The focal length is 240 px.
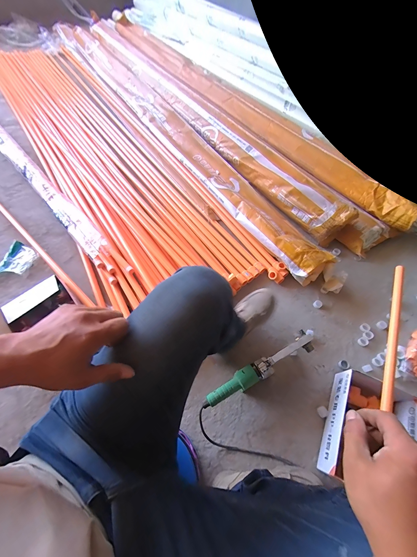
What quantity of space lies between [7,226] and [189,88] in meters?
1.39

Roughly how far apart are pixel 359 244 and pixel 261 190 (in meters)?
0.52

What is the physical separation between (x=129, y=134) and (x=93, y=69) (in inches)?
41.29

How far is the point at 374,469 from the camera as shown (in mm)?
227

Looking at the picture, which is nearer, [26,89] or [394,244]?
[394,244]

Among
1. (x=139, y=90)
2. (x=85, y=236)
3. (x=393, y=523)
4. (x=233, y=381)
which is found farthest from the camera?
(x=139, y=90)

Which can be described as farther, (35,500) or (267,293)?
(267,293)

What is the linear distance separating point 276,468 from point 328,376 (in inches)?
12.57

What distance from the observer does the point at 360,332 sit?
84.9cm

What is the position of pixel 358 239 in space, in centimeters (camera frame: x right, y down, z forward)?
(63.6, -16.5, 100.0)

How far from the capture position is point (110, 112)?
1.58 m

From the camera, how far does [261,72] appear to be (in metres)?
1.75

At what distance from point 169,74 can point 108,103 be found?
0.47m

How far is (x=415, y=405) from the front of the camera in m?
0.66

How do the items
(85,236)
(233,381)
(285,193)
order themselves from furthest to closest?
(285,193), (85,236), (233,381)

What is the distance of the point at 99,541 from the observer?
0.769ft

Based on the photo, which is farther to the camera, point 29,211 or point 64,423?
point 29,211

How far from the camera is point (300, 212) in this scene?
3.471 feet

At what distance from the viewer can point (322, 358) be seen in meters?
0.80

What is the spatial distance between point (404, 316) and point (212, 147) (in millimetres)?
1236

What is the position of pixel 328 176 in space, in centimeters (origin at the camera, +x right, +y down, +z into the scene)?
(59.1, -50.1, 116.4)

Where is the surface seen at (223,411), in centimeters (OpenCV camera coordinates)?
(4.5, 40.6, 72.3)

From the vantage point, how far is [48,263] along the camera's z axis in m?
1.01
